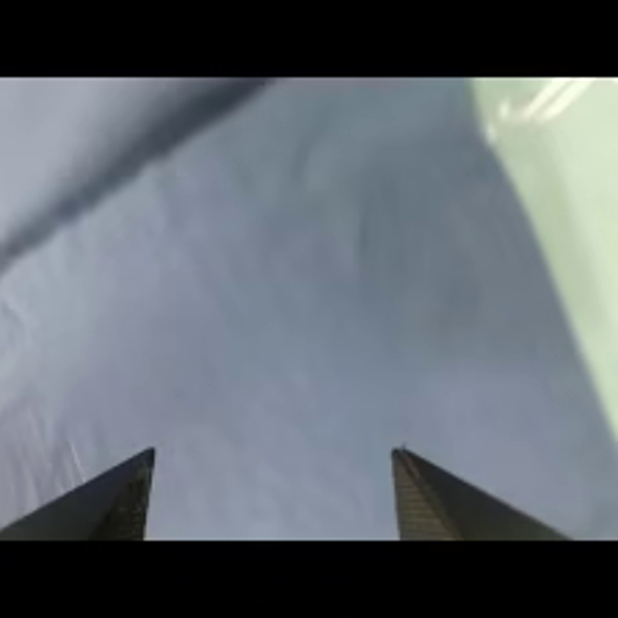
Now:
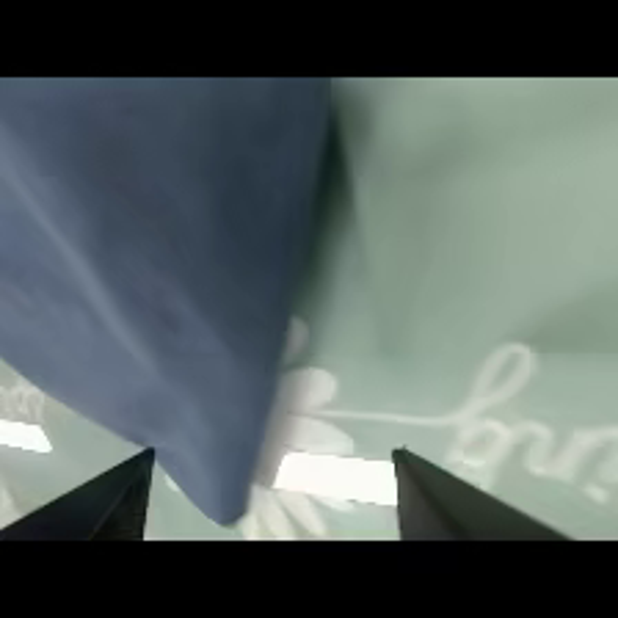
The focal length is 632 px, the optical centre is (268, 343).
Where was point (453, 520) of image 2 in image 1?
on the gripper
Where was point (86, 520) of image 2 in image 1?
on the gripper
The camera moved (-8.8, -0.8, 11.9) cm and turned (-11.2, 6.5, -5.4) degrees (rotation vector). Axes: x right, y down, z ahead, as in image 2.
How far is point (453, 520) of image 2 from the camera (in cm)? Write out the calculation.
Match in image 1: it moves with the camera, so can't triangulate
Depth by eye ≈ 15.0 cm
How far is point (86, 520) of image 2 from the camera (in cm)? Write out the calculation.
Match in image 1: it moves with the camera, so can't triangulate
Depth by eye ≈ 14.1 cm
